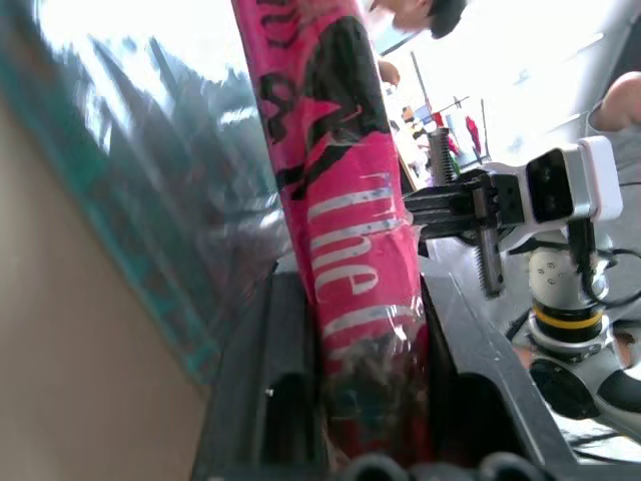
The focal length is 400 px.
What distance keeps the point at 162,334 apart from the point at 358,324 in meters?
0.107

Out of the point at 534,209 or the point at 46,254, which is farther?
the point at 534,209

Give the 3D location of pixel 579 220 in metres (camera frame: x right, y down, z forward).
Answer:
(0.154, -0.013, 0.232)

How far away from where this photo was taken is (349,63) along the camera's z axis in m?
0.062

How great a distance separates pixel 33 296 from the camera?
116 millimetres

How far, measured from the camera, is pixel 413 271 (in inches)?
2.50

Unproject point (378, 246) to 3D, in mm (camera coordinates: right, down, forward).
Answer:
(9, 1, 61)

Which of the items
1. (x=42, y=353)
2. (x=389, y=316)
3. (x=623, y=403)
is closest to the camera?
(x=389, y=316)

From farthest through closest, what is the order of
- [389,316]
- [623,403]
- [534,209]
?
[623,403] > [534,209] > [389,316]

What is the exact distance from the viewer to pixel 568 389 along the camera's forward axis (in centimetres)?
36.3

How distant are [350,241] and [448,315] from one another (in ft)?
0.070

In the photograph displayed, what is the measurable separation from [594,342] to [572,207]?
0.203m

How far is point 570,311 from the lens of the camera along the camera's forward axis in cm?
35.3

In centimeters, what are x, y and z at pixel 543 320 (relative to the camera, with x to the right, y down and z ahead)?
(21.2, 7.5, 37.3)

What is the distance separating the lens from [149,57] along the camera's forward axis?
0.163 m

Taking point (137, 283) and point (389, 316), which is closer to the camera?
point (389, 316)

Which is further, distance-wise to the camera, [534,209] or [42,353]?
[534,209]

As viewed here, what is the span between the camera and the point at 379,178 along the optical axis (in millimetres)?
63

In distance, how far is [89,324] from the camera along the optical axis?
0.127m

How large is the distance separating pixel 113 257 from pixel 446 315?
11.9 cm

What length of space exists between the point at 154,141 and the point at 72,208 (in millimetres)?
37

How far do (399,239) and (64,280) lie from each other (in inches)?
4.48

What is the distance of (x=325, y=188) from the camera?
0.204ft
